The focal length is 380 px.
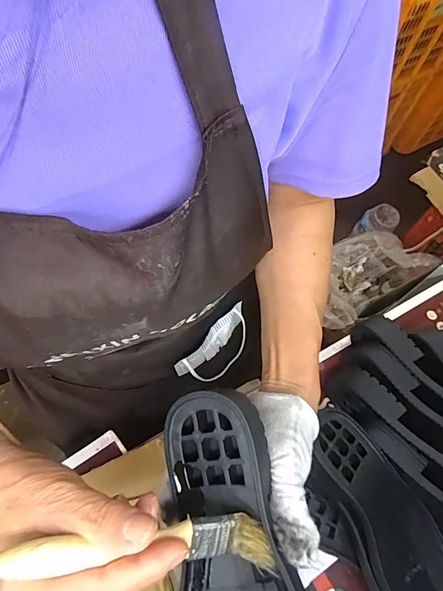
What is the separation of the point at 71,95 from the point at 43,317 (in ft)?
0.36

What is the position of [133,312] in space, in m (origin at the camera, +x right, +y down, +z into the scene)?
(-0.049, 0.010, 0.211)

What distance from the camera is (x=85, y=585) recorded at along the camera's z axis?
171 millimetres

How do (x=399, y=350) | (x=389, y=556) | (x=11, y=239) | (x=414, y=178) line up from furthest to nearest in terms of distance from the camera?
(x=414, y=178), (x=399, y=350), (x=389, y=556), (x=11, y=239)

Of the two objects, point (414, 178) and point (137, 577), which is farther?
point (414, 178)

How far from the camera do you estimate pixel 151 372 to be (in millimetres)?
375

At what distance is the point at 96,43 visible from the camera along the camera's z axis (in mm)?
156

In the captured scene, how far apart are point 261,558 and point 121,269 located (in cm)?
17.7

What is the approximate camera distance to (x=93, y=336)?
227 millimetres

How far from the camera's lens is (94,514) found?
18.0 cm

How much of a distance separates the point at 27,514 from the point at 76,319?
0.10 metres

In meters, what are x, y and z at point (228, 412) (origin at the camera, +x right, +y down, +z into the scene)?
(0.004, 0.070, 0.227)

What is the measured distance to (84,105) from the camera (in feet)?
0.55

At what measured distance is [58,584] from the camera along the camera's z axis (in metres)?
0.17

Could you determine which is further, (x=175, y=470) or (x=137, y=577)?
(x=175, y=470)

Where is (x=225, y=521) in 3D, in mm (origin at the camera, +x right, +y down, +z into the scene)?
(2, 124, 205)

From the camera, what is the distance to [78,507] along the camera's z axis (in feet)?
0.60

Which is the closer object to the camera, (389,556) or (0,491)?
(0,491)

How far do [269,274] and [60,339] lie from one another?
200 mm

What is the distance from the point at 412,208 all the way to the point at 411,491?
1133 mm

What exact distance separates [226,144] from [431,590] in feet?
1.32

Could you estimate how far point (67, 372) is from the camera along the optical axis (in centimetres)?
36.2

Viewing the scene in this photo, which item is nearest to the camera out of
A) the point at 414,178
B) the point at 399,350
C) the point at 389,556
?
the point at 389,556
